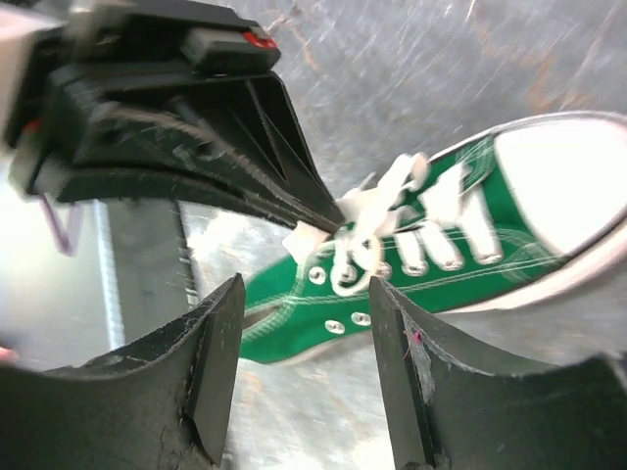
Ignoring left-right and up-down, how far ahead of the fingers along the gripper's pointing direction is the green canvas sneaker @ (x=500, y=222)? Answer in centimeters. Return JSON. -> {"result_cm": 3.9}
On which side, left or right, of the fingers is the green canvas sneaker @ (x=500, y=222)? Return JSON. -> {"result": "right"}
